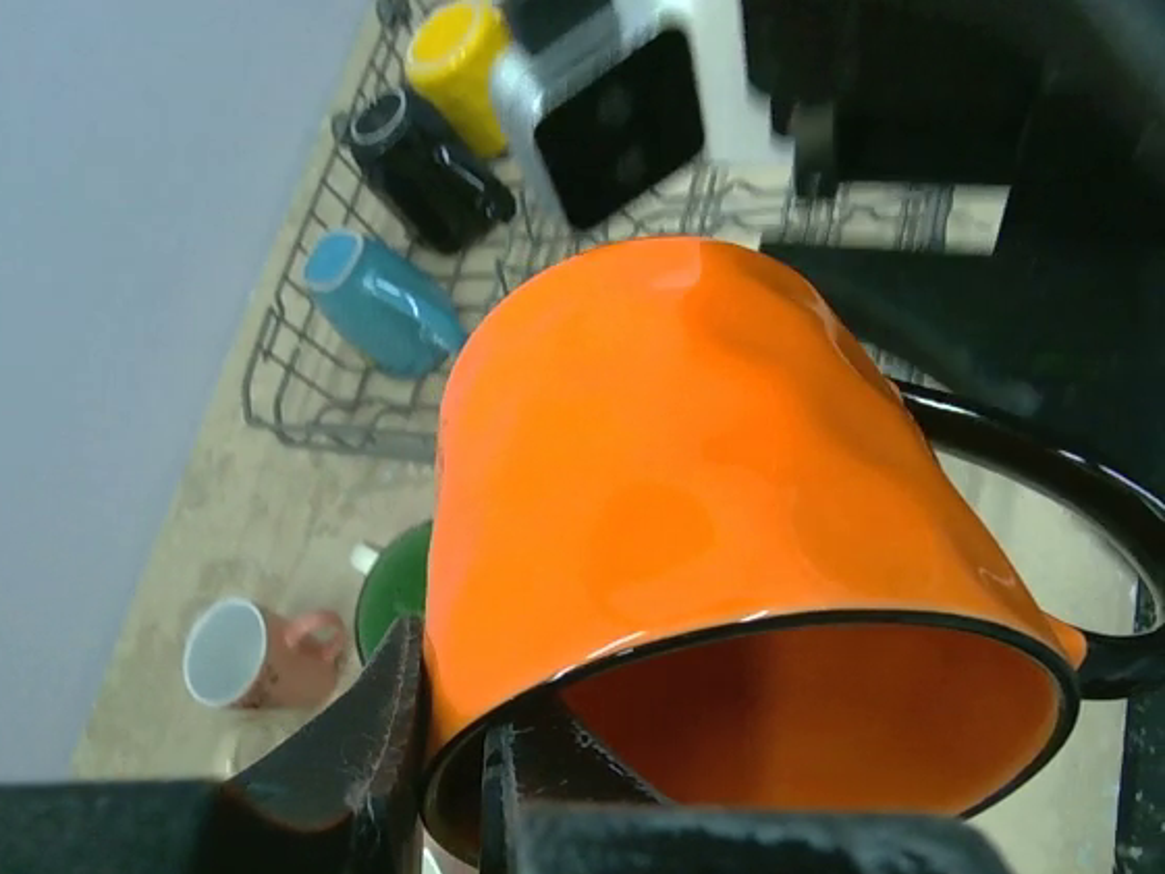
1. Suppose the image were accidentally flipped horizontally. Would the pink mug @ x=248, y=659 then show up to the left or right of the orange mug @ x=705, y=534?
Right.
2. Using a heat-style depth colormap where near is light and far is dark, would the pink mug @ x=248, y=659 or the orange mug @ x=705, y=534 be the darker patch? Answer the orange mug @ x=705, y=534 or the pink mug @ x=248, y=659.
The pink mug.
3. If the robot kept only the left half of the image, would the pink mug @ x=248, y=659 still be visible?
Yes.
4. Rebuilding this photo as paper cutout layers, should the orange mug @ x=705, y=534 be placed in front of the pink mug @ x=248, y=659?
Yes.
